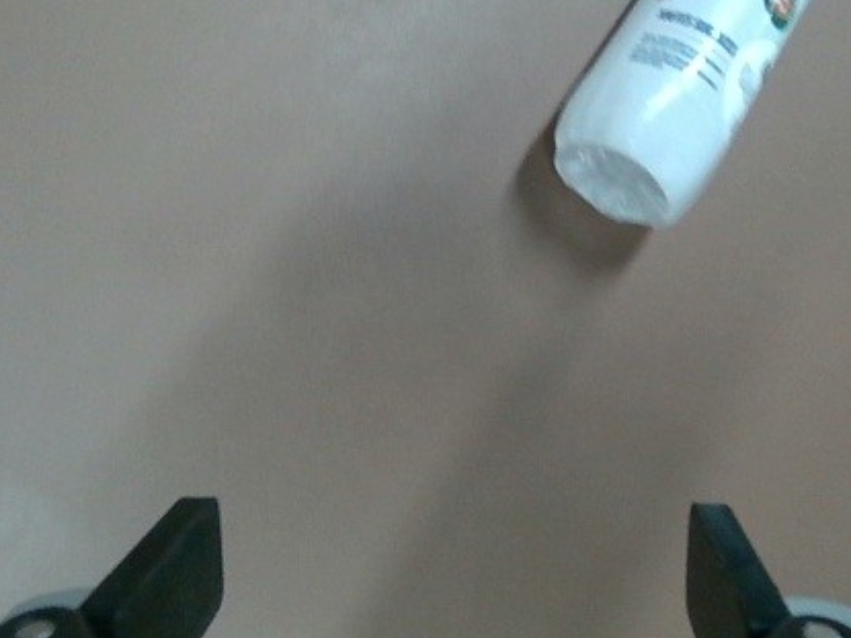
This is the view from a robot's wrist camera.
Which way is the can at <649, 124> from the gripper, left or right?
Right.

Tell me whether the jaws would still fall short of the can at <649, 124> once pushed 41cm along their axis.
No.

